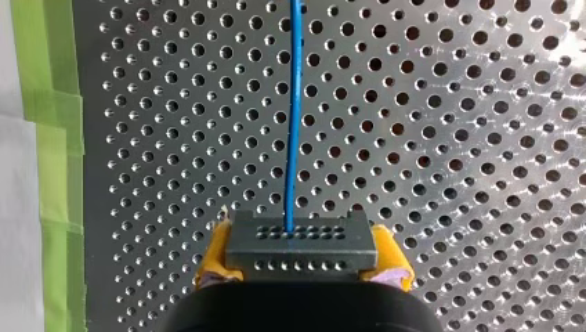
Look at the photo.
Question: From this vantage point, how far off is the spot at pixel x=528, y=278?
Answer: 29.1 centimetres

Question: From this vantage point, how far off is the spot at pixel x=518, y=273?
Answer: 29.1 centimetres

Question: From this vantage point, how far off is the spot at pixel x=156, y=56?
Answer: 29.3 centimetres

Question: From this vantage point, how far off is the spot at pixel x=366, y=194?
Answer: 29.4 centimetres

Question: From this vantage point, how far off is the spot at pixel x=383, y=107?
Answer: 27.5 centimetres

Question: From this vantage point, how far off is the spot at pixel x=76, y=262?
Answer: 35.7 centimetres

